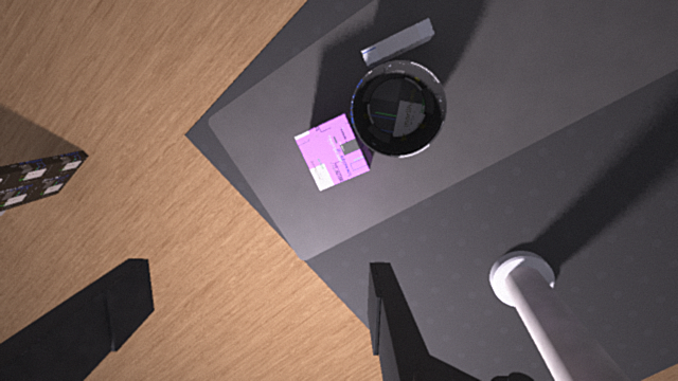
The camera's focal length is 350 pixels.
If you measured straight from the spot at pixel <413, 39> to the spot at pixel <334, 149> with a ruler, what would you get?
167 millimeters
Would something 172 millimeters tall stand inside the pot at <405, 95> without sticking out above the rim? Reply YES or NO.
NO
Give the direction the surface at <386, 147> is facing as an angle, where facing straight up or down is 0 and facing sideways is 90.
83 deg
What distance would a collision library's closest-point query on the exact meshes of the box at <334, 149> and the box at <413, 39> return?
63 millimeters
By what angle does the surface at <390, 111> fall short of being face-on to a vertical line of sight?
0 deg
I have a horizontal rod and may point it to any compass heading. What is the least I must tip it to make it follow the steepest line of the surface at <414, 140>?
79 deg
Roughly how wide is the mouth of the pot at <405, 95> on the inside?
112 millimeters
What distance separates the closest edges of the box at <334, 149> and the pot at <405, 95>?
5 millimeters
